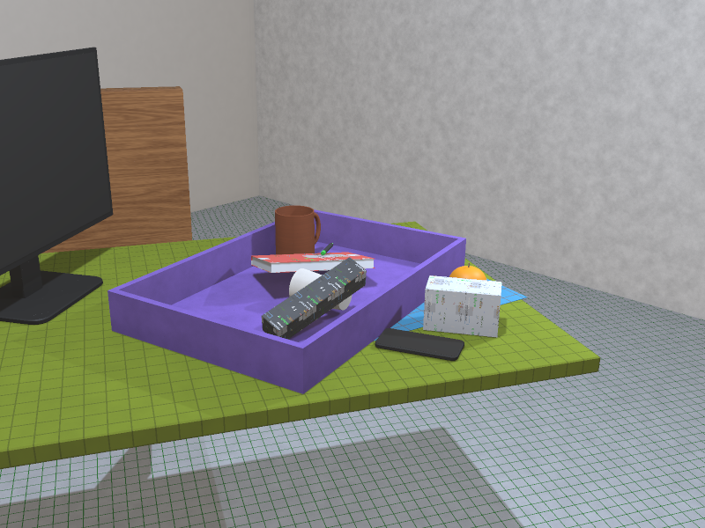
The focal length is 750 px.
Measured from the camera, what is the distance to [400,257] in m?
1.649

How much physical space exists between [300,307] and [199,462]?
1.436 metres

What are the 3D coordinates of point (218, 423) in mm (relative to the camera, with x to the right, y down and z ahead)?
(-188, 224, 1053)

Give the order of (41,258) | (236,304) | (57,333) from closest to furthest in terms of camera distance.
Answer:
(57,333) → (236,304) → (41,258)

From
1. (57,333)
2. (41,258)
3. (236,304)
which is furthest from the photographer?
(41,258)

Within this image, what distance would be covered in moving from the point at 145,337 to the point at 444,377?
499 millimetres

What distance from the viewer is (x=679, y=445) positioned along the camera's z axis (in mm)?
2627

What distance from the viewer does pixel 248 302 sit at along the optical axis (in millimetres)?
1416

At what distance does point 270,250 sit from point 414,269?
1.276 ft

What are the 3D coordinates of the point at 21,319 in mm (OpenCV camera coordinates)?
(-580, 97, 1319)

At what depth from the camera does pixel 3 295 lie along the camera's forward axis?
4.644ft

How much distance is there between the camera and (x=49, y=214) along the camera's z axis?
56.58 inches

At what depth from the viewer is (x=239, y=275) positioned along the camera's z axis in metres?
1.543

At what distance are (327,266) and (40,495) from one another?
57.36 inches

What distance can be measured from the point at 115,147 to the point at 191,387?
4.873ft

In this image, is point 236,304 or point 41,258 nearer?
point 236,304

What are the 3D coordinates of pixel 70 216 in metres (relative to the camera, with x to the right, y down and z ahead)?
(-0.563, -0.096, 1.506)

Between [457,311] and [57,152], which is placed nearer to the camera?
[457,311]

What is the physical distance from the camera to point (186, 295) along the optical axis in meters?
1.430

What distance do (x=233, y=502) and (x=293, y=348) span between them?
1.388 metres

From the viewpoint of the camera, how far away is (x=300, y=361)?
3.581ft

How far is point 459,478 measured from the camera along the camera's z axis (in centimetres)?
243.5
